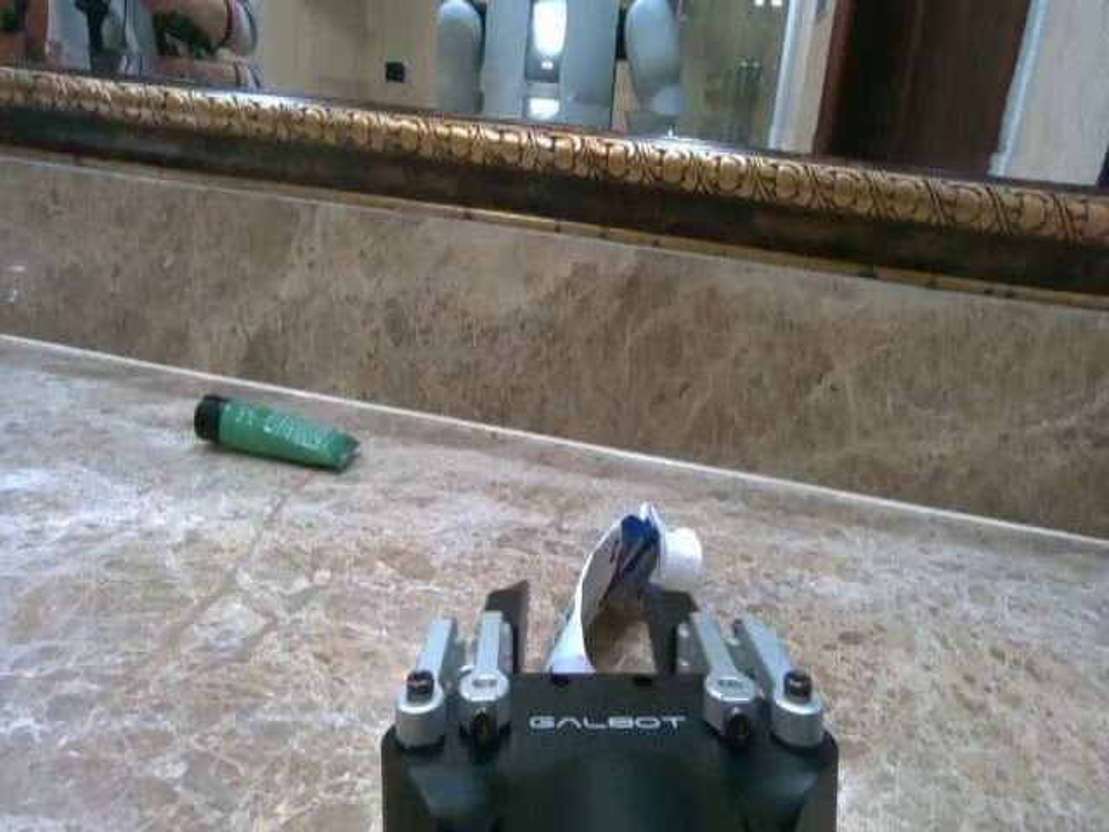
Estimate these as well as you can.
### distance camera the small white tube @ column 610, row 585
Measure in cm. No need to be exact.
27cm

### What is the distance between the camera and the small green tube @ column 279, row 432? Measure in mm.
367mm

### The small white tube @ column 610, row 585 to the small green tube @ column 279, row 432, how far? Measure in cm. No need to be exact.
23cm

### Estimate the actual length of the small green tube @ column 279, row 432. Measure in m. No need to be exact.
0.10m

